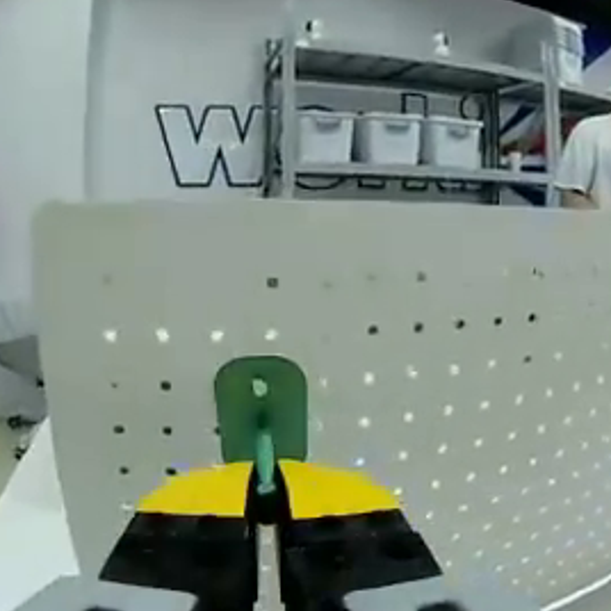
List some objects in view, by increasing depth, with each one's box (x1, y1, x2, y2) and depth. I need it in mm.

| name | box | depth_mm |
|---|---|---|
| white storage bin | [299, 112, 356, 164] | 2109 |
| white storage bin | [356, 112, 422, 164] | 2140 |
| white storage bin | [422, 116, 483, 169] | 2182 |
| white storage bin | [506, 16, 584, 87] | 2318 |

